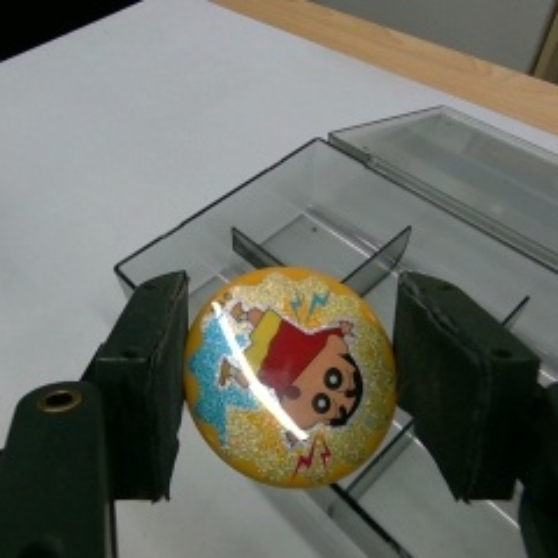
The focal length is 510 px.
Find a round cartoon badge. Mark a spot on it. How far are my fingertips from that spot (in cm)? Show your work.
Where the fingertips would meet: at (287, 308), depth ≈ 11.2 cm
Round cartoon badge: at (287, 359), depth ≈ 8.8 cm
Ahead = object depth − fingertip depth = 8.8 − 11.2 = -2.4 cm
Right of the fingertips ≈ -0.2 cm
Down from the fingertips ≈ 0.7 cm
Straight-line distance = √(ahead² + right² + down²) = √((-2.4)² + (-0.2)² + 0.7²) = 2.5 cm
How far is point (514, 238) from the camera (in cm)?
20.2
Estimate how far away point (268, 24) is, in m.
0.480
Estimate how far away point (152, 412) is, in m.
0.064
